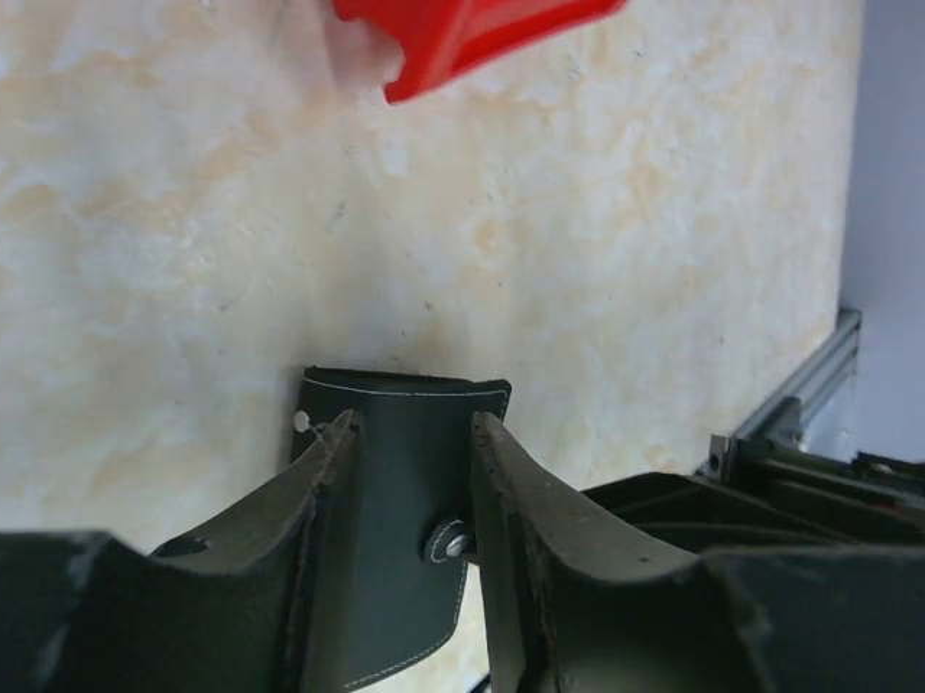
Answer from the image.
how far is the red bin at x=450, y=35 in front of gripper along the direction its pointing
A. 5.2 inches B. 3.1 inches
B
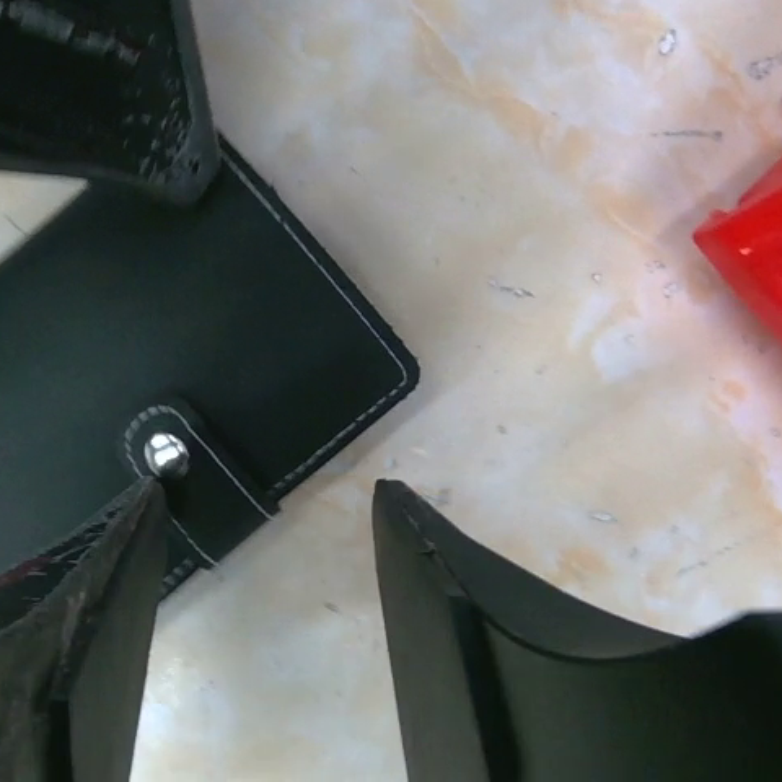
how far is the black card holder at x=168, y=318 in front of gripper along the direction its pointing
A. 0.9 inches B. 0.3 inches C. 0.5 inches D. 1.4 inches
D
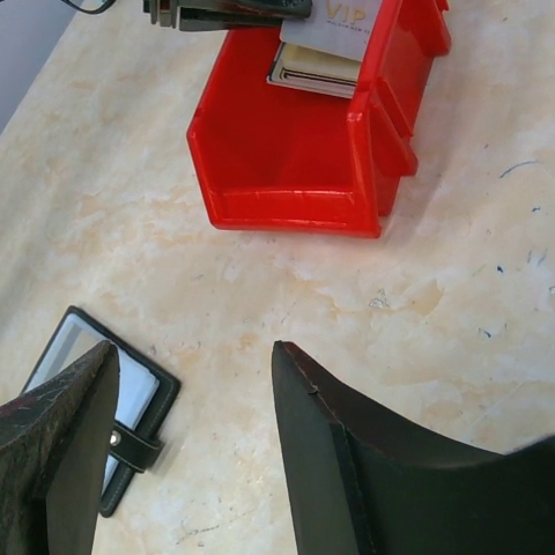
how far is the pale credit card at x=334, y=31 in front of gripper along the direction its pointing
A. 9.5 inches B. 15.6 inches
A
